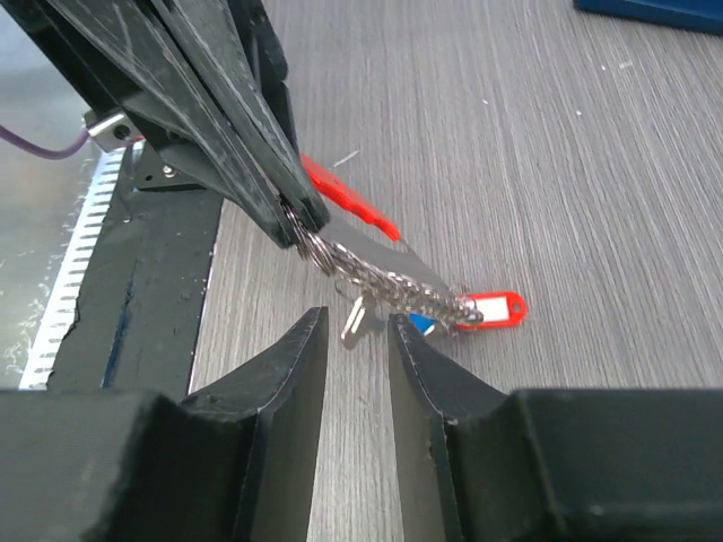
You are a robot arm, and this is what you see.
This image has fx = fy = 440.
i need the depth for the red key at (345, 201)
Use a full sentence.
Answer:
From where the picture was taken, the red key at (345, 201) is about 7.7 inches away.
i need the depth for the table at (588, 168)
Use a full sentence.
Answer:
From where the picture was taken, the table at (588, 168) is about 12.6 inches away.
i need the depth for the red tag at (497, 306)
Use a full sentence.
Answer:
From where the picture was taken, the red tag at (497, 306) is about 10.0 inches away.
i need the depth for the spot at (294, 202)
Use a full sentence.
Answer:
From where the picture was taken, the spot at (294, 202) is about 4.7 inches away.
